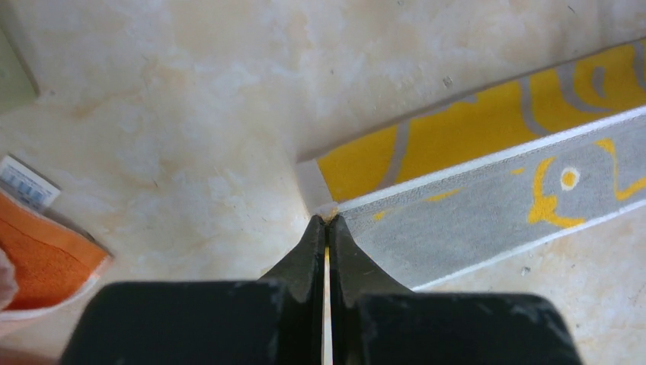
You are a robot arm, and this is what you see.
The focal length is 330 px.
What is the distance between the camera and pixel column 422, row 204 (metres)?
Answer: It's about 0.244m away.
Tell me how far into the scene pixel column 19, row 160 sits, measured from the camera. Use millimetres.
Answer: Roughly 199mm.
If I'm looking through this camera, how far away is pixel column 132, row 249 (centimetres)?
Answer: Somewhere near 22.2cm.
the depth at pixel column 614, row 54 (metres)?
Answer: Somewhere near 0.243m.
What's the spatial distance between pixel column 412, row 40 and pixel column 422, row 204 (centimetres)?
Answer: 11.5cm or so.
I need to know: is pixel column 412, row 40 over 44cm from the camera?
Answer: Nope
